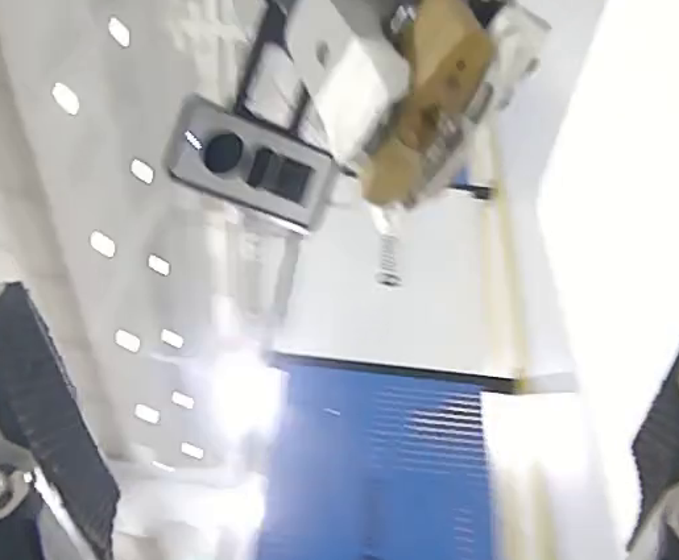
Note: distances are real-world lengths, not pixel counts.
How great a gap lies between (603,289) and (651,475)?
56.6cm

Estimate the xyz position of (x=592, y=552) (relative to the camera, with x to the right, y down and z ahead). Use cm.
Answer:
(85.0, 91.6, 202.2)

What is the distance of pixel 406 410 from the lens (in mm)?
2628

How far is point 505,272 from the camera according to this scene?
3327mm

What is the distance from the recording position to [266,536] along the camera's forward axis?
2.20 m

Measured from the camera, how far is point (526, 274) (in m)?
3.22

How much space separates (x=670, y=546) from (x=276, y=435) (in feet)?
8.30

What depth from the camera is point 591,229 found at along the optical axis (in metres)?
0.67

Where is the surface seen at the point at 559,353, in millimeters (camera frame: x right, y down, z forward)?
(933, 312, 2620)

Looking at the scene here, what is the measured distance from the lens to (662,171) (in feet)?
1.72

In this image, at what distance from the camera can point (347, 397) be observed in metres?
2.66

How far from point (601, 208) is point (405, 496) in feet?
6.30

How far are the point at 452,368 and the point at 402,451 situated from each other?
513 mm

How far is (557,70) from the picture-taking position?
310.1cm

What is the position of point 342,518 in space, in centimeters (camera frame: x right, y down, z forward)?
(0.8, 87.4, 227.1)

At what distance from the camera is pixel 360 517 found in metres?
2.28
